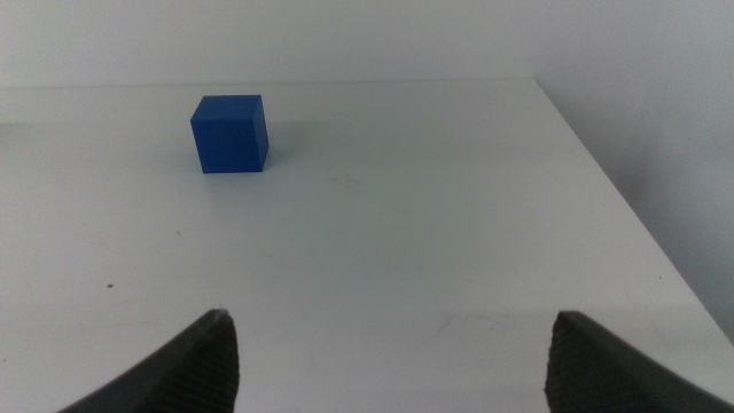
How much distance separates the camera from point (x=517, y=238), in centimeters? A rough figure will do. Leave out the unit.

38

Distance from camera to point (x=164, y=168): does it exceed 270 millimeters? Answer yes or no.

Yes.

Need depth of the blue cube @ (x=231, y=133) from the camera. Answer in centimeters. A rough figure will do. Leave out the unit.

43

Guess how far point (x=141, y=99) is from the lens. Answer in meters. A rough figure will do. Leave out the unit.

0.59

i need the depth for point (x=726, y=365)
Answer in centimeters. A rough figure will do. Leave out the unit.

28

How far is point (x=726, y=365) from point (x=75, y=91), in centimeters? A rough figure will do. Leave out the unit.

66

